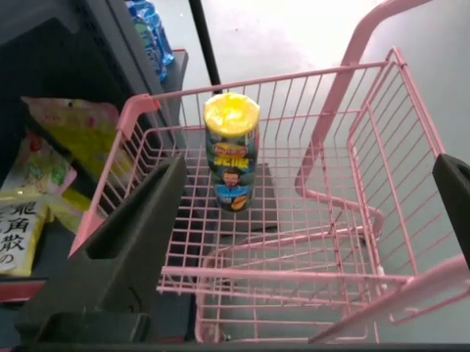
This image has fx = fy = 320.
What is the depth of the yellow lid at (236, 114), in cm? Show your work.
True size ≈ 5.8 cm
Opposite edges: (205, 114), (258, 114)
Size in pixels = 258 − 205 = 53 px
Depth = focal length × true size / size in pixels = 320 × 5.8 / 53 = 35.0 cm
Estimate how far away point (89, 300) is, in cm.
6.5
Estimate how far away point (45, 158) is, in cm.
44.3
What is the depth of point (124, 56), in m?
0.493
